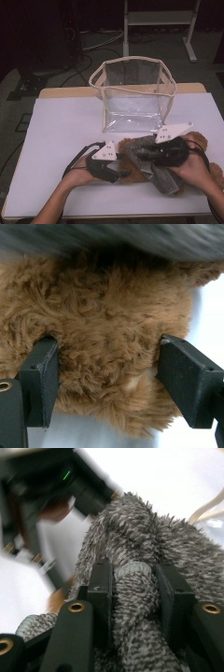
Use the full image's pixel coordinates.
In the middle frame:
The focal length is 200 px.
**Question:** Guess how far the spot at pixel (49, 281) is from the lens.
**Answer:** 9.1 centimeters

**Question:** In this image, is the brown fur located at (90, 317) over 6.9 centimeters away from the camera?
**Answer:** yep

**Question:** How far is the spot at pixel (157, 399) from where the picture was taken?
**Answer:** 10.0 centimeters

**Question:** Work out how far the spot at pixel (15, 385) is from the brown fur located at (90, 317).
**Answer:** 4.5 centimeters

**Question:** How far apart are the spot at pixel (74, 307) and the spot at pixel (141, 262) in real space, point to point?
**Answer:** 3.9 centimeters

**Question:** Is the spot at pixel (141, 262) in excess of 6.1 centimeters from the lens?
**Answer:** yep

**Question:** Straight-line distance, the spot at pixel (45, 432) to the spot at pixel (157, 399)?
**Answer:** 9.1 centimeters

